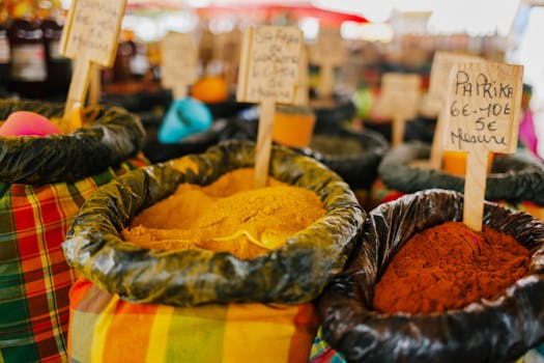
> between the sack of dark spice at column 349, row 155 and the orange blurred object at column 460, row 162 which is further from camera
sack of dark spice
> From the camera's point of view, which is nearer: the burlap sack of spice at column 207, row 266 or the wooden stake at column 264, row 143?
burlap sack of spice
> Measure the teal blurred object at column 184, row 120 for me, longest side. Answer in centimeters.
11.2
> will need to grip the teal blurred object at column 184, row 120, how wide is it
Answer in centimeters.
7.2
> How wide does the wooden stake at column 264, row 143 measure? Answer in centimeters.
2.0
